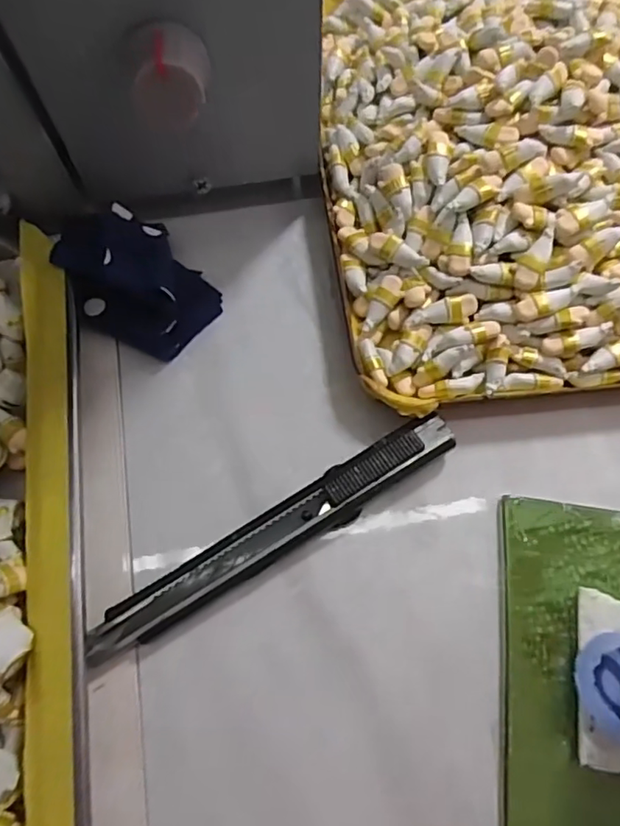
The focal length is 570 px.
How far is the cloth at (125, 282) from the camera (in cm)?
20.3
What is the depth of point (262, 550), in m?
0.178
